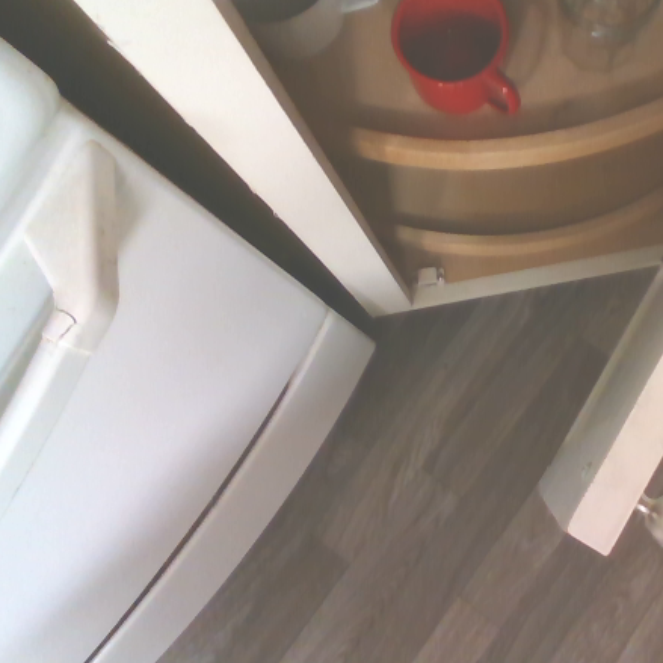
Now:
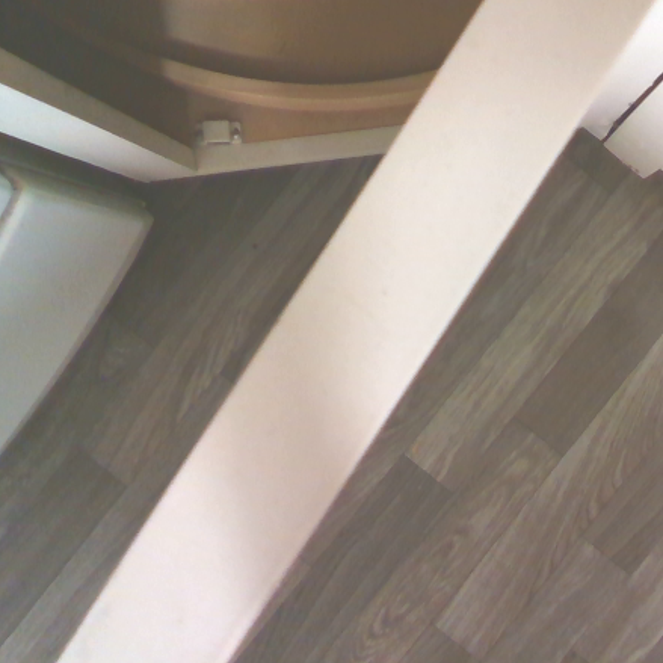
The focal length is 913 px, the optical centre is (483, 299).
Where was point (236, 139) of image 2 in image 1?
[440, 281]
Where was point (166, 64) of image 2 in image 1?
[399, 228]
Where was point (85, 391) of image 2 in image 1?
[316, 487]
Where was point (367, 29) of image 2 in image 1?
[538, 194]
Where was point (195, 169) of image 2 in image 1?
[411, 304]
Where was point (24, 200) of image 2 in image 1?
[329, 318]
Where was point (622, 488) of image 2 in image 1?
out of view
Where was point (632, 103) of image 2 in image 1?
out of view
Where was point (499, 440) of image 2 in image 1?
[650, 514]
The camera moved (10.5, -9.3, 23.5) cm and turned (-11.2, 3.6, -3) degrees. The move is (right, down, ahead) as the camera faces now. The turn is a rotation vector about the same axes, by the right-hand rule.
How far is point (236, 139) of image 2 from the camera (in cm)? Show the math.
In image 1: (440, 281)
Lens distortion: small
With the camera's turn undone = (440, 281) rotated by (11.2, -3.6, 3) degrees = (386, 95)
Parallax in x = 386 − 236 = 150 px
Pixels from centre = 386 − 483 = -97 px
Depth = (focal length × move right − pixels from centre × move ahead) / parallax = (913 × 10.5 − (-97) × 23.5) / 150 = (9586.5 − (-2279.5)) / 150 = 11866 / 150 = 79.1 cm
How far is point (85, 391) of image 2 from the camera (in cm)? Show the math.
In image 1: (316, 487)
Lens distortion: small
With the camera's turn undone = (316, 487) rotated by (11.2, -3.6, 3) degrees = (255, 297)
Parallax in x = 255 − 85 = 170 px
Pixels from centre = 255 − 483 = -228 px
Depth = (focal length × move right − pixels from centre × move ahead) / parallax = (913 × 10.5 − (-228) × 23.5) / 170 = (9586.5 − (-5358)) / 170 = 14944.5 / 170 = 87.9 cm
